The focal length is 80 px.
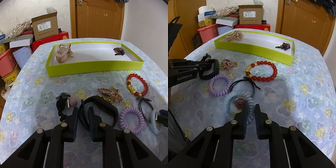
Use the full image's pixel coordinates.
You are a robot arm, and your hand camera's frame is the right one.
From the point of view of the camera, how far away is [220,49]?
25.5 centimetres

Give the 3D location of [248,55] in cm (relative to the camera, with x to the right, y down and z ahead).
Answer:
(-1.2, -8.6, 22.5)

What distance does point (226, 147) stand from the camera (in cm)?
4.2

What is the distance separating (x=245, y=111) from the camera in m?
0.097

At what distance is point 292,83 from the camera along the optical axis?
6.35 inches

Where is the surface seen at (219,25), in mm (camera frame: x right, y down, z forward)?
(-379, -696, 698)

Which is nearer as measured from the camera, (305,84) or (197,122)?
(197,122)

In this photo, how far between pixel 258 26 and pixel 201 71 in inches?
32.52

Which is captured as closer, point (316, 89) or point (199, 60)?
point (316, 89)

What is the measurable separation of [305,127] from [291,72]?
0.440 feet

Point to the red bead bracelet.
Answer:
[262, 71]

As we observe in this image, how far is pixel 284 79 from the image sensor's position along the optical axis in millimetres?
169

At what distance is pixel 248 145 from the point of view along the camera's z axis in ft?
0.294

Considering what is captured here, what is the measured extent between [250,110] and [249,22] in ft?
2.995

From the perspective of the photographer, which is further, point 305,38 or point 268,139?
point 305,38

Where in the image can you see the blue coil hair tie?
(250,103)

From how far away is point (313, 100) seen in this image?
0.133 m

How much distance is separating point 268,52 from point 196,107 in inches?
8.42

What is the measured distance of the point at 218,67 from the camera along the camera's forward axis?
18.2 cm
